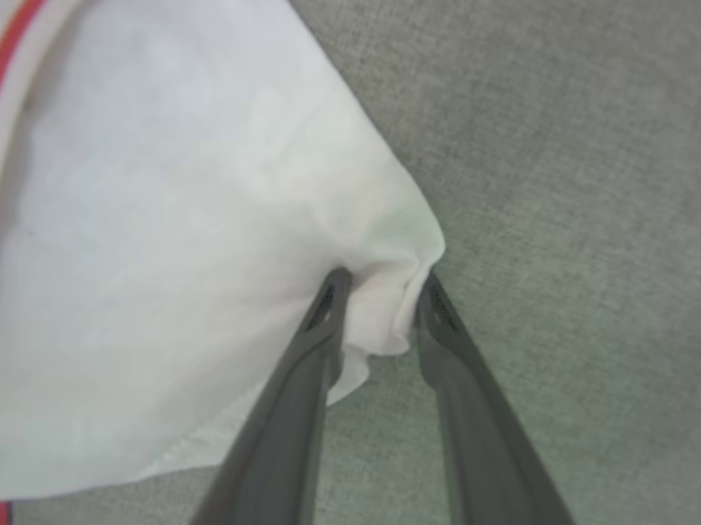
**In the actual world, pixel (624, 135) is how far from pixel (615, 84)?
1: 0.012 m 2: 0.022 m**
1

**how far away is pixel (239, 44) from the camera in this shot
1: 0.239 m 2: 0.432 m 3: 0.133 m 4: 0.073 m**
4

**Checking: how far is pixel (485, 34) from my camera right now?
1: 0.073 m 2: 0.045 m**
1

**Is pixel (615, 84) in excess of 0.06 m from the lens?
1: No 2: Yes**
2

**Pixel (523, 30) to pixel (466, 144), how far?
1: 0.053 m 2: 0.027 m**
2

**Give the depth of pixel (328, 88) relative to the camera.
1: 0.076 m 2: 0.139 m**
1

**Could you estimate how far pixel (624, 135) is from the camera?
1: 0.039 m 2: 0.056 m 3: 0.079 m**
3

